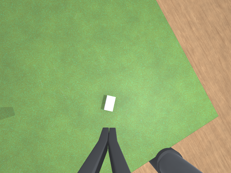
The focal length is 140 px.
<question>Range to the surface at <7, 114>? Report lengths in mm. Just the number.</question>
<answer>398</answer>
<question>Camera-to-surface at <60, 130> range? Report lengths in mm. Just the number.</question>
<answer>413</answer>
<question>what is distance of the surface at <214, 9> to the camera
Report lengths in mm. Just the number.</question>
<answer>1302</answer>
<question>Need the farther of the block @ <109, 103> and the surface at <172, 11> from the camera.</question>
<answer>surface at <172, 11></answer>
<question>Can you tell how far the surface at <80, 110> is from the camera? Report lengths in mm. Just the number.</question>
<answer>425</answer>
